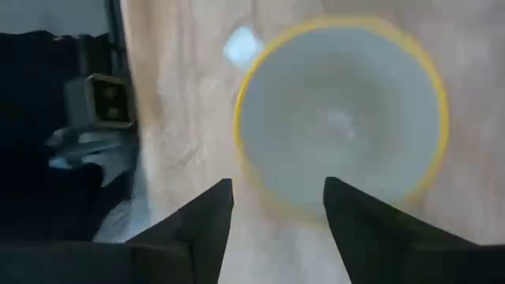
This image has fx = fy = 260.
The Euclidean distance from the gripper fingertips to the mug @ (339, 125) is 4.8 inches.
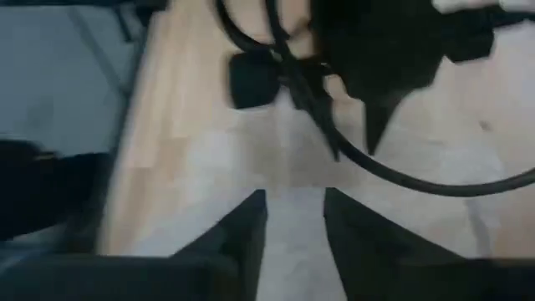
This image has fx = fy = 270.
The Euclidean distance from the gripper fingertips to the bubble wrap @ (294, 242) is 7.2 inches.
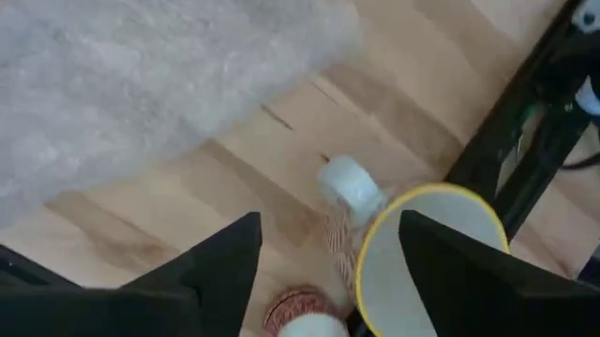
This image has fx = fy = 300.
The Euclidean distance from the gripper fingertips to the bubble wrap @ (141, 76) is 7.6 inches.
